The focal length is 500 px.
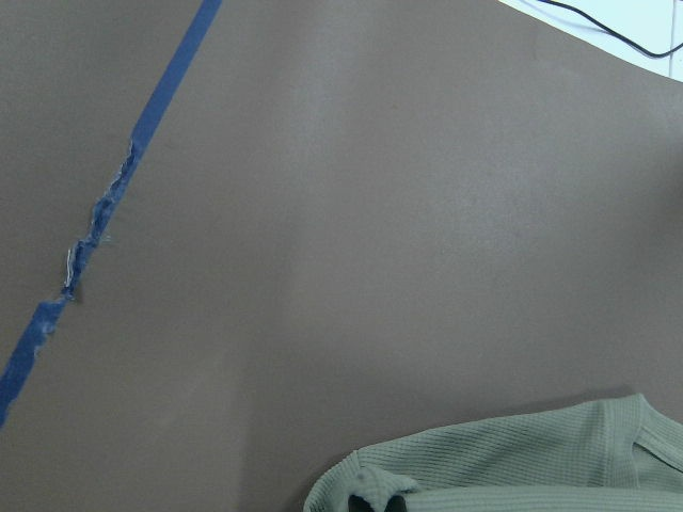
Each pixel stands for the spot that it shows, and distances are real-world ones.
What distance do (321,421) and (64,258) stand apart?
0.143 metres

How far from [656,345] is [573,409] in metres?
0.075

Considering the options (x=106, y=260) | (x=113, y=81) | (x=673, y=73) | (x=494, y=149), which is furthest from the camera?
(x=673, y=73)

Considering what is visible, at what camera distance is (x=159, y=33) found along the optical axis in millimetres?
276

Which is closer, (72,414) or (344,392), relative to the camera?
(72,414)

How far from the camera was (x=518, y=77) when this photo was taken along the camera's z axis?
33.0 cm

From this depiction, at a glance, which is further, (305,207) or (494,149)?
(494,149)

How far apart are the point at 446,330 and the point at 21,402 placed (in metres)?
0.202

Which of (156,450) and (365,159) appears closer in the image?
(156,450)

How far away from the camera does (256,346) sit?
0.789 ft

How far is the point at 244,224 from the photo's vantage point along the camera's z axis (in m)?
0.256

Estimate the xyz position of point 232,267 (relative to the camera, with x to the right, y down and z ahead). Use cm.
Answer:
(-5.5, 0.4, 24.9)

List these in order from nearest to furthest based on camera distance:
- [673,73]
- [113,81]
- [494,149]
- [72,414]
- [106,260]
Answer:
1. [72,414]
2. [106,260]
3. [113,81]
4. [494,149]
5. [673,73]

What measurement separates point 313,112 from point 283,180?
0.047 metres

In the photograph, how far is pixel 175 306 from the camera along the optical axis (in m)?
0.237

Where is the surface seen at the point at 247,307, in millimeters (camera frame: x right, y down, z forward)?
(-47, 24, 245)

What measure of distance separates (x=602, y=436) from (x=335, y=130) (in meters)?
0.224

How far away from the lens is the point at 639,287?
305mm

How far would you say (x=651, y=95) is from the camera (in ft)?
1.167

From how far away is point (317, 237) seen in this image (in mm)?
264

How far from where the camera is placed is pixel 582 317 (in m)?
0.289

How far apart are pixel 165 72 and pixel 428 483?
0.254 m

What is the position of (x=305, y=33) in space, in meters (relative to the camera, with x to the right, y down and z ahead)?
(-0.022, -0.136, 0.299)
